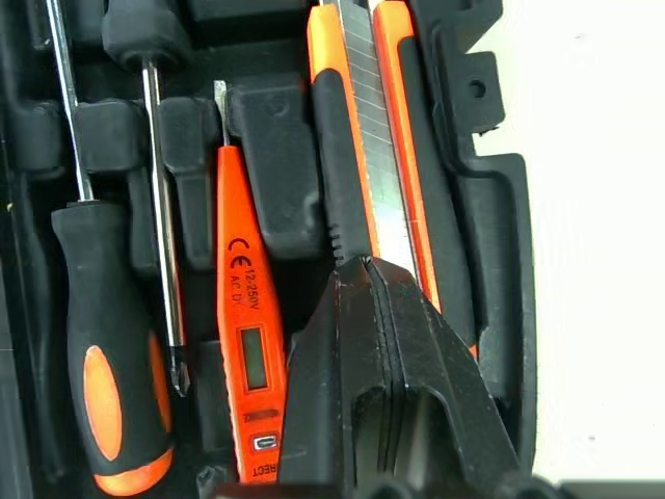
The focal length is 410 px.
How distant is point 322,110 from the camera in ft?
0.356

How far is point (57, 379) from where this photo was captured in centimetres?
11.3

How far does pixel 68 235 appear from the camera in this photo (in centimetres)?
11.0

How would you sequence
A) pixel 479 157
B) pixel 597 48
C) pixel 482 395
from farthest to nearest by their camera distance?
pixel 597 48
pixel 479 157
pixel 482 395

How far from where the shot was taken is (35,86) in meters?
0.115

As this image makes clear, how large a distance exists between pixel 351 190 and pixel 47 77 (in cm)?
9.5

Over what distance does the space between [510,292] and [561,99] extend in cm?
8.0

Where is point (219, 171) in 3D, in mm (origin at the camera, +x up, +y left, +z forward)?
(23, 31, 114)

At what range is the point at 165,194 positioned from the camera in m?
0.114

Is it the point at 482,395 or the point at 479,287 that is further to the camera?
the point at 479,287

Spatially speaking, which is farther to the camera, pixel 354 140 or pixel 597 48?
pixel 597 48

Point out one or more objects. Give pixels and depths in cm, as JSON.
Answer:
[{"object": "long orange-and-black utility knife", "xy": [358, 136], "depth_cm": 10.8}]

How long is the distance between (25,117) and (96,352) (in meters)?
0.068

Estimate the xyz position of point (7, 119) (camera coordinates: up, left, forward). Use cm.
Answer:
(3.7, 8.9, 11.0)

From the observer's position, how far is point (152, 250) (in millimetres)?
116

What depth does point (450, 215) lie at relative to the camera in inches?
4.39

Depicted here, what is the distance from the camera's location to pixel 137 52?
11.0 cm

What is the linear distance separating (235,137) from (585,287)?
130 mm
